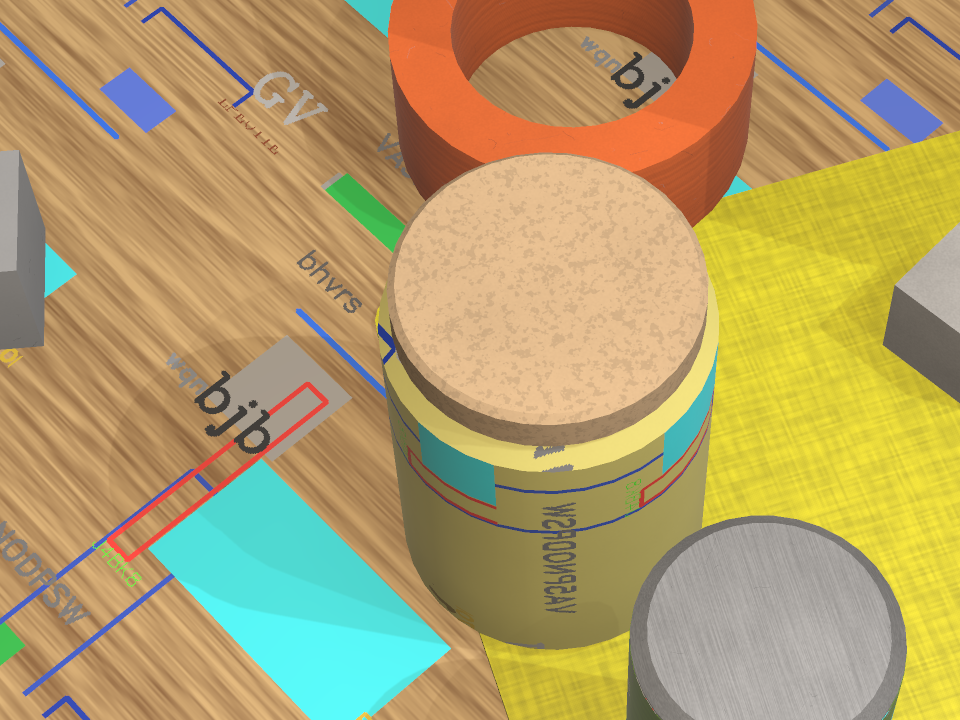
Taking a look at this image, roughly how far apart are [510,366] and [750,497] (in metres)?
0.155

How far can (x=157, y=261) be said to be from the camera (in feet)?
2.640

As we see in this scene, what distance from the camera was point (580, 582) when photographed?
68.5 cm

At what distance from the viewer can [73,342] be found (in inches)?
31.11

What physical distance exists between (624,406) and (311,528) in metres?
0.167

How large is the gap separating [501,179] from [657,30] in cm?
19.3

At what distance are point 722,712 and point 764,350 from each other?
211 mm

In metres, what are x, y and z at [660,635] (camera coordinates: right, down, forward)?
(0.043, 0.066, 0.597)

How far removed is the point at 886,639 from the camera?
1.951ft

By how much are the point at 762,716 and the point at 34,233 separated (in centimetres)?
31.5

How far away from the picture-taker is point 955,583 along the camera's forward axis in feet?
2.411

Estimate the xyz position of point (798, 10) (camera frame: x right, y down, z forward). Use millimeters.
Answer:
(107, -118, 847)

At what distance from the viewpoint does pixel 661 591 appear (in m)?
0.603

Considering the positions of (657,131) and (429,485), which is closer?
(429,485)

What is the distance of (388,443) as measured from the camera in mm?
768

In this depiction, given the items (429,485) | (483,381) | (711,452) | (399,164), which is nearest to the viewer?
(483,381)

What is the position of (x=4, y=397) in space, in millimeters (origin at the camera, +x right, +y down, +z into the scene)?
(-148, 12, 781)

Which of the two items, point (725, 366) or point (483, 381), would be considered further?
point (725, 366)

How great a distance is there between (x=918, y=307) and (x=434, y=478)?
173 mm

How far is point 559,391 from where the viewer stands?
2.024ft

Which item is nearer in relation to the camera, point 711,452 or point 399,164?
point 711,452

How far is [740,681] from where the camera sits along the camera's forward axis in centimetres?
59.0

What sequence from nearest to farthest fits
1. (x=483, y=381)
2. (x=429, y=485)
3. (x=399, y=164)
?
(x=483, y=381) → (x=429, y=485) → (x=399, y=164)
